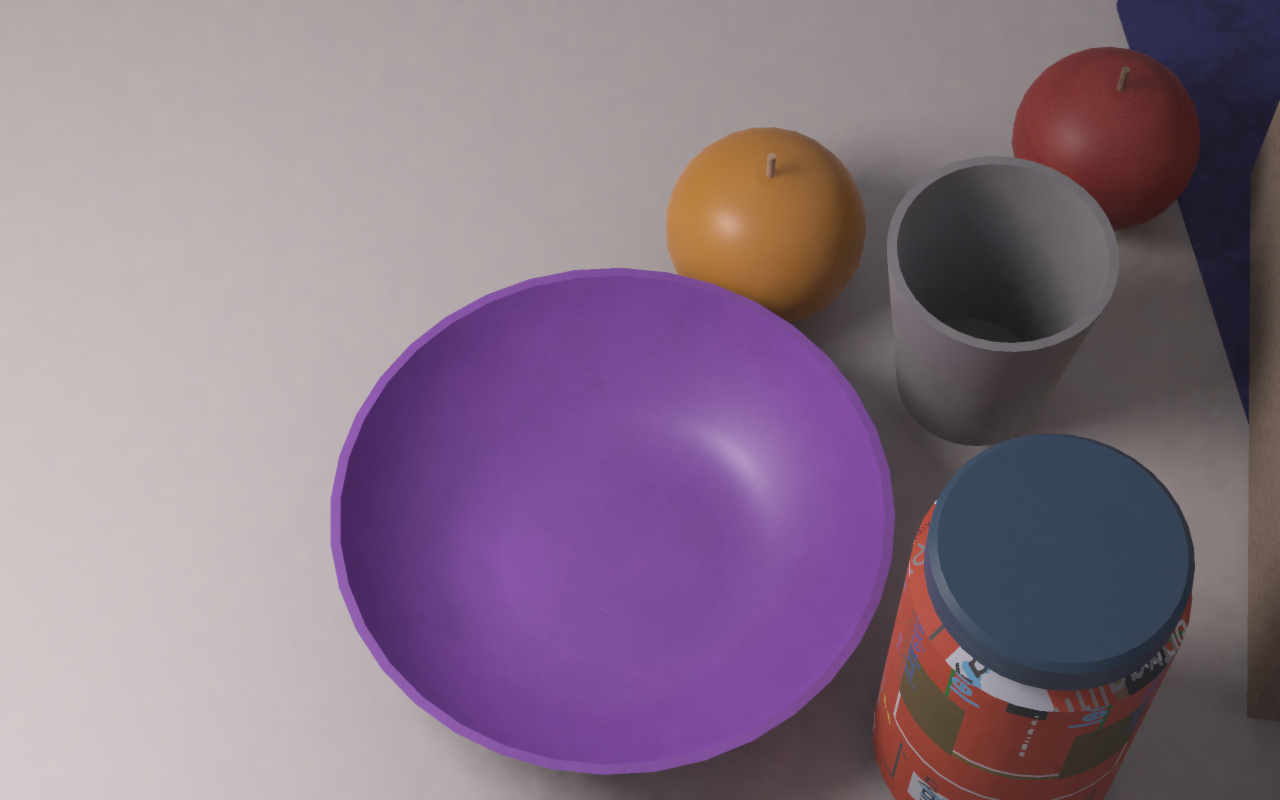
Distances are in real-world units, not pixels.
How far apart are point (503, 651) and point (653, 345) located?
0.361ft

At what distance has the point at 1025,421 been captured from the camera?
0.768 meters

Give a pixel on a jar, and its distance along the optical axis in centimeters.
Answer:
(1033,625), 59.6 centimeters

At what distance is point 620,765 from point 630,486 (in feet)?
0.373

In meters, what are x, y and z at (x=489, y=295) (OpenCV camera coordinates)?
(-0.047, -0.033, 0.755)

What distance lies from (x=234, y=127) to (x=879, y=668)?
294 millimetres

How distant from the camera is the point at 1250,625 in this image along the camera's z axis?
29.11 inches

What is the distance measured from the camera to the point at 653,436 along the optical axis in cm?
77.2

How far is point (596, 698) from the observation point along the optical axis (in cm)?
72.7

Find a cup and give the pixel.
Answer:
(993, 285)

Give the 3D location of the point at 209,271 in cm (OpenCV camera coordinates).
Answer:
(-14.4, -4.3, 80.7)

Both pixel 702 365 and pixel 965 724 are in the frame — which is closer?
pixel 965 724

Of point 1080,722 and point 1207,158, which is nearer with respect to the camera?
point 1080,722

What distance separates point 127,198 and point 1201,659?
386mm

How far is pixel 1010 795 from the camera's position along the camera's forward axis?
66.0 centimetres

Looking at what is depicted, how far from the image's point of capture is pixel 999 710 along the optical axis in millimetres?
614

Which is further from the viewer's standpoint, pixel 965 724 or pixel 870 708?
pixel 870 708

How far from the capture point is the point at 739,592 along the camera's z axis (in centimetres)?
74.6

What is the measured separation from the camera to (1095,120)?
770mm
